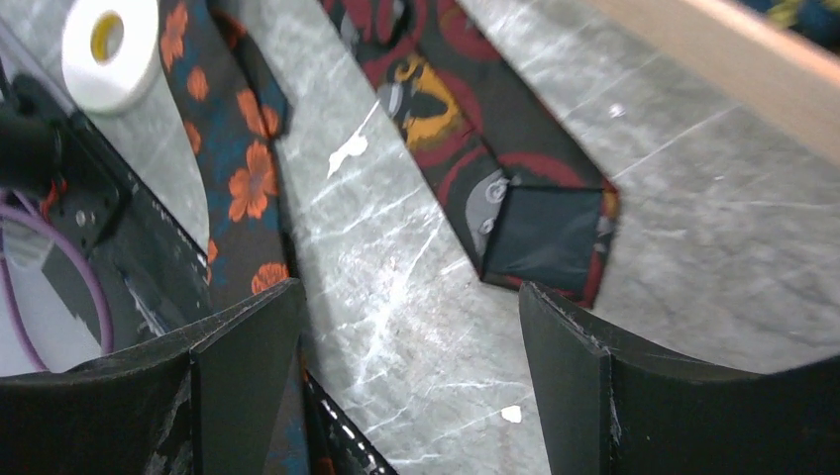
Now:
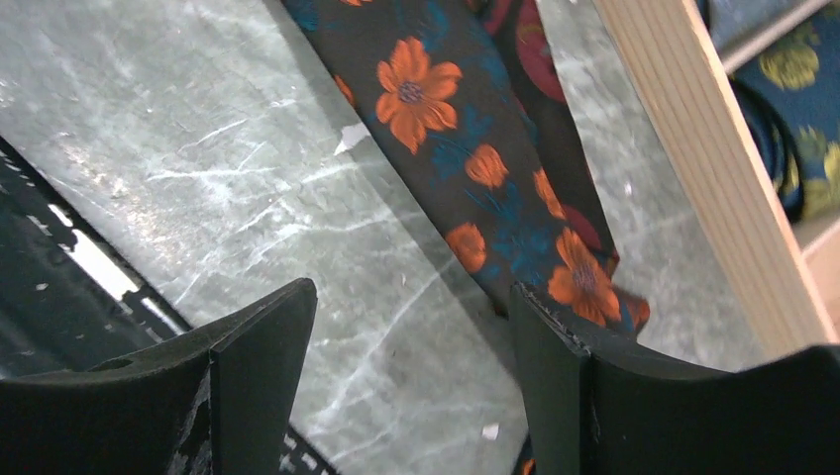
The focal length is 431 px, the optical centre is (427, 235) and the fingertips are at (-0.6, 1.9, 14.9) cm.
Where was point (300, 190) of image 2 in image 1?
[310, 211]
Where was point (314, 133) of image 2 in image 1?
[313, 167]
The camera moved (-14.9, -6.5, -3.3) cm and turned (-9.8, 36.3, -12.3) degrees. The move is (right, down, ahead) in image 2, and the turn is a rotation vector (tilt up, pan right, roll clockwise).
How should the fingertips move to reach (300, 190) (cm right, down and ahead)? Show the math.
In image 1: (310, 211)
Lens distortion: small
Without the rotation = (310, 211) rotated by (9.8, -36.3, 12.3) degrees = (-102, 17)
Shift in x = -102 - 300 = -402 px
Pixels from centre = -102 - 427 = -529 px
Depth = (focal length * move right - pixels from centre * move ahead) / shift = (431 * (-14.9) - (-529) * (-3.3)) / (-402) = (-6421.9 - 1745.7) / (-402) = -8167.6 / (-402) = 20.3 cm
Right of the camera = (x - centre x) * depth / focal length = (300 - 427) * 20.3 / 431 = -6.0 cm
Down from the camera = (y - centre y) * depth / focal length = (190 - 235) * 20.3 / 431 = -2.1 cm
Offset = (right, down, depth) - fingertips = (-6.0, -2.1, 20.3) - (-0.6, 1.9, 14.9) = (-5.4, -4.0, 5.4) cm
Between the fingers? no
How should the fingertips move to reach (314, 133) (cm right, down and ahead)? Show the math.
In image 1: (313, 167)
Lens distortion: small
Without the rotation = (313, 167) rotated by (9.8, -36.3, 12.3) degrees = (-85, -53)
Shift in x = -85 - 314 = -399 px
Pixels from centre = -85 - 427 = -512 px
Depth = (focal length * move right - pixels from centre * move ahead) / shift = (431 * (-14.9) - (-512) * (-3.3)) / (-399) = (-6421.9 - 1689.6) / (-399) = -8111.5 / (-399) = 20.3 cm
Right of the camera = (x - centre x) * depth / focal length = (314 - 427) * 20.3 / 431 = -5.3 cm
Down from the camera = (y - centre y) * depth / focal length = (133 - 235) * 20.3 / 431 = -4.8 cm
Offset = (right, down, depth) - fingertips = (-5.3, -4.8, 20.3) - (-0.6, 1.9, 14.9) = (-4.7, -6.7, 5.4) cm
Between the fingers? no
